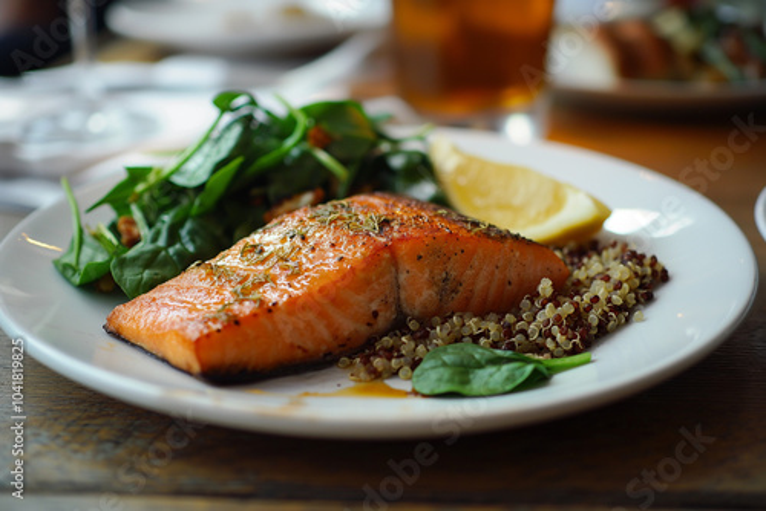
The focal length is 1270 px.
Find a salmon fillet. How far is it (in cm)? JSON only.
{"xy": [330, 285], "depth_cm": 37.6}
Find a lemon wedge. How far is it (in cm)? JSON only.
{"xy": [515, 196], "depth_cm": 47.6}
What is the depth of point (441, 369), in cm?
34.7
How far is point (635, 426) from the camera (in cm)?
34.7
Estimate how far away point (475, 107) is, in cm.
64.0
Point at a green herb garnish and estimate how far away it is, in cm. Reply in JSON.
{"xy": [238, 187], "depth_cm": 47.2}
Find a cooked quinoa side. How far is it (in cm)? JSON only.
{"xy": [535, 318], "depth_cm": 38.8}
